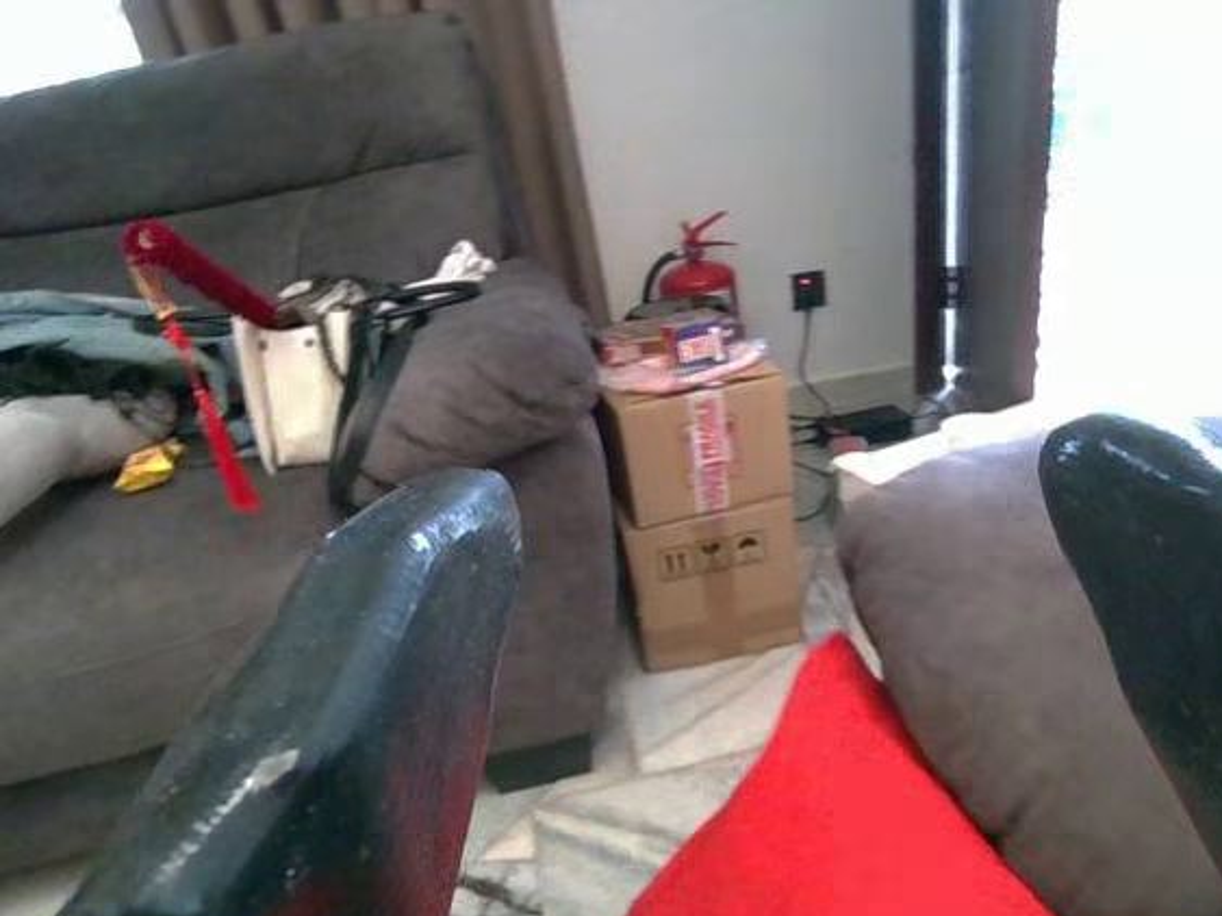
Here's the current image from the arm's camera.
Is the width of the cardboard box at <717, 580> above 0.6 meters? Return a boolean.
false
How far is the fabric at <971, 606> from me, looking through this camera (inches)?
16 inches
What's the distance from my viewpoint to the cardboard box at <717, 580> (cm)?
119 centimeters
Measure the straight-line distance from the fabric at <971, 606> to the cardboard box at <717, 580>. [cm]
78 centimeters
